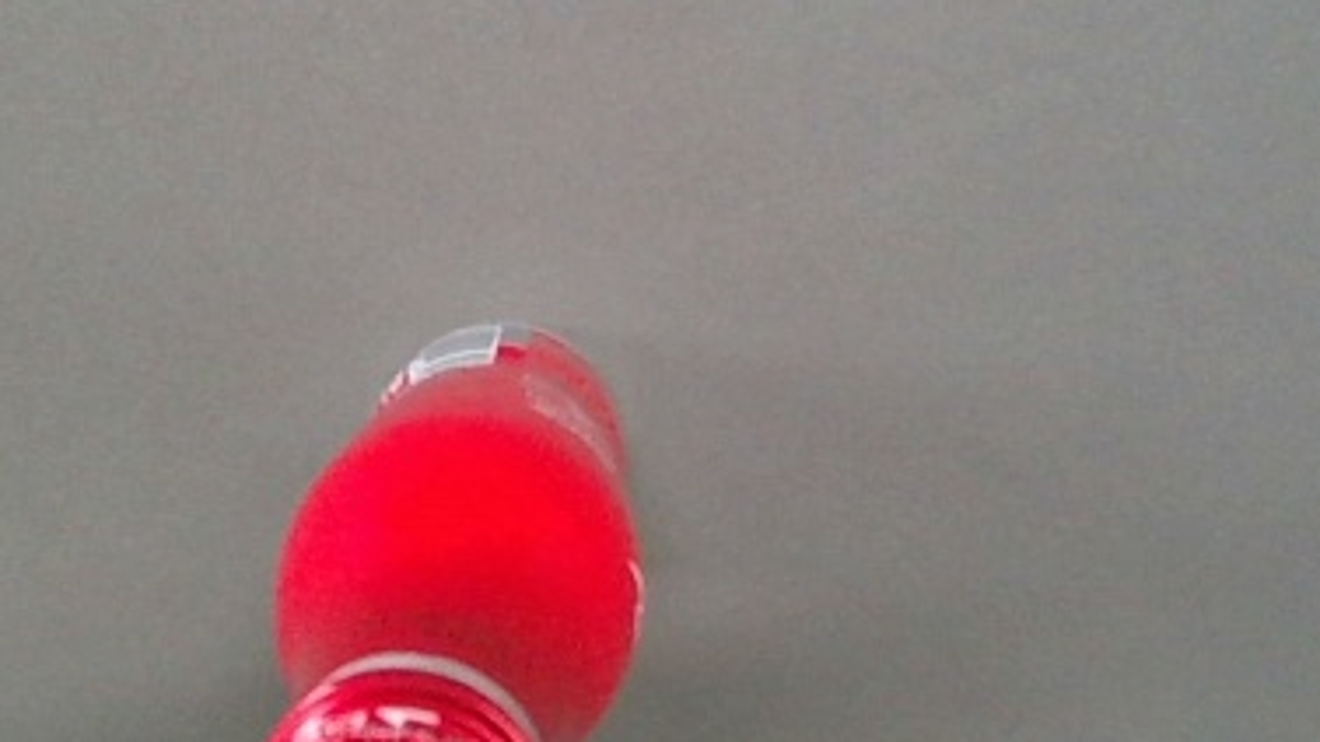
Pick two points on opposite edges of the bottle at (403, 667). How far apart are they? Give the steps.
Real size ~ 4.2 cm
Endpoints: (277, 648), (609, 700)
Size in pixels = sqrt((609 - 277)**2 + (700 - 648)**2) = 336 px
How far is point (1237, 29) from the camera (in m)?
0.285
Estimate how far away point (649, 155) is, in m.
0.288
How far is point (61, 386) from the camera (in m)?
0.293
